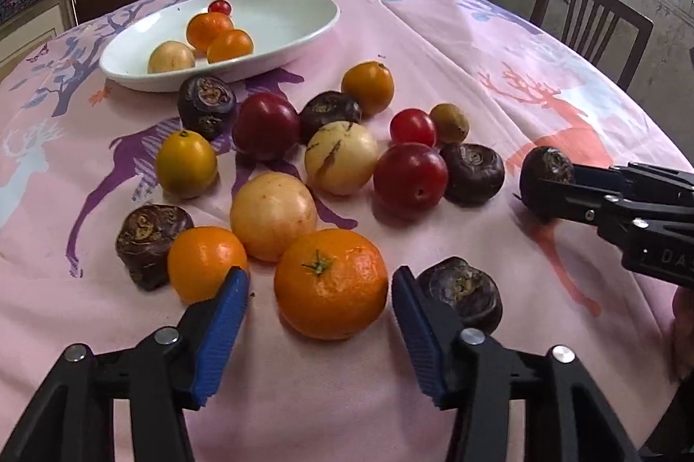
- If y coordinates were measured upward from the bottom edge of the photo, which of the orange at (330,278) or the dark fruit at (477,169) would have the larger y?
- The dark fruit
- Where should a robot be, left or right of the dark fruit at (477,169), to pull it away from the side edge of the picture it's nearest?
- Left
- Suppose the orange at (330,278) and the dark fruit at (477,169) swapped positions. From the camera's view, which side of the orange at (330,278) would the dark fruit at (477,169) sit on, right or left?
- Left
